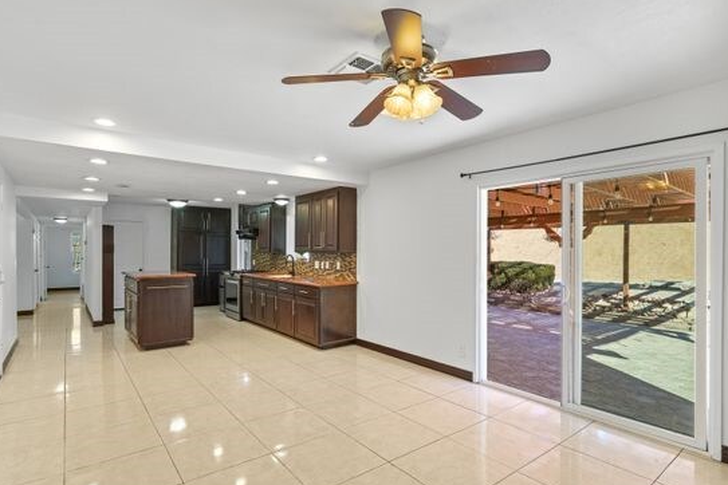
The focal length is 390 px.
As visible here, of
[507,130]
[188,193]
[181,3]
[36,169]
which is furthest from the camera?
[188,193]

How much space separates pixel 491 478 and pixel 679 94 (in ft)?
9.54

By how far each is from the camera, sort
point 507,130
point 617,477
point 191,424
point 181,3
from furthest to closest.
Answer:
point 507,130, point 191,424, point 617,477, point 181,3

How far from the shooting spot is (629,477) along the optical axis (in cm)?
241

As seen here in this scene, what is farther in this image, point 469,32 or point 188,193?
point 188,193

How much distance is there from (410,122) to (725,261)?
96.1 inches

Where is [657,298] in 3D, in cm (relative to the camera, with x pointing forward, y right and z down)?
(326, 241, 46)

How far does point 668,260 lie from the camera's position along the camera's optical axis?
3.07 m

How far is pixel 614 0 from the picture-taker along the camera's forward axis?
181cm

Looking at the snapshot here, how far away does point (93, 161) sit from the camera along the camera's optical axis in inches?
159

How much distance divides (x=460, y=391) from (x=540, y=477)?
1455 millimetres

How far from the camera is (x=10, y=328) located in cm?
501

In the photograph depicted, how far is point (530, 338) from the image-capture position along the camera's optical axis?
19.8 ft

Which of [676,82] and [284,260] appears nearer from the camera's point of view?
[676,82]

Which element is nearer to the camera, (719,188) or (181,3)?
(181,3)

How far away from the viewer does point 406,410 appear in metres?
3.35

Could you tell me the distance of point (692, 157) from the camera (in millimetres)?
2799

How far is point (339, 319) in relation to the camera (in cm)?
555

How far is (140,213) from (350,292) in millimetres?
5970

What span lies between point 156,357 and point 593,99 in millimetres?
5408

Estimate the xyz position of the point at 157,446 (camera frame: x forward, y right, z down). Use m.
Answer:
(2.67, -1.44, 1.42)

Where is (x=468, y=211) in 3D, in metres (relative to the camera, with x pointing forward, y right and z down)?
(4.21, 1.11, -0.33)

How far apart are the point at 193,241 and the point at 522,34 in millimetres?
8338
